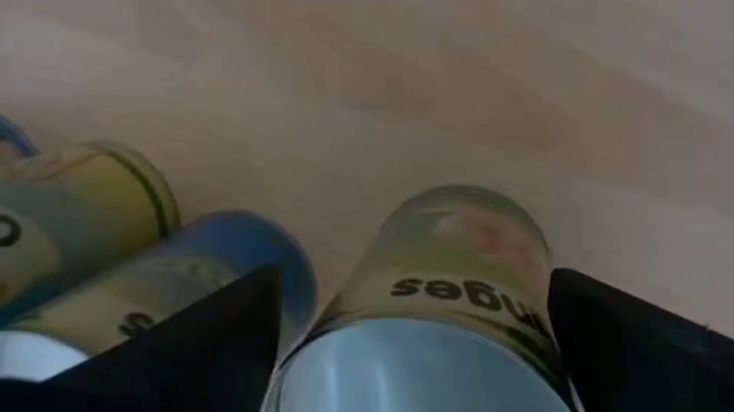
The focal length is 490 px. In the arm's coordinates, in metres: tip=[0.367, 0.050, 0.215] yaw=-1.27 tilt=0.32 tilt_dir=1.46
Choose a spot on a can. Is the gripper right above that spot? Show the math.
Can: at (8, 231)
Spot straight below the gripper: (427, 294)
Gap right in the image ≈ -0.120 m
Gap up in the image ≈ 0.007 m
Image right, in the arm's axes = (cos(yaw), sin(yaw)) = (cos(-1.27), sin(-1.27)) = (0.296, -0.955)
Image up, in the arm's axes = (-sin(yaw), cos(yaw)) = (0.955, 0.296)
Move = gap right × image right + gap up × image up = -0.120 × (0.296, -0.955) + 0.007 × (0.955, 0.296) = (-0.029, 0.117) m
Target = tip + move = (0.367, 0.050) + (-0.029, 0.117) = (0.338, 0.167) m
Distance to move = √((-0.029)² + 0.117²) = 0.121 m
Lined up (within 0.02 m)? 0.121 ≥ 0.02, so no
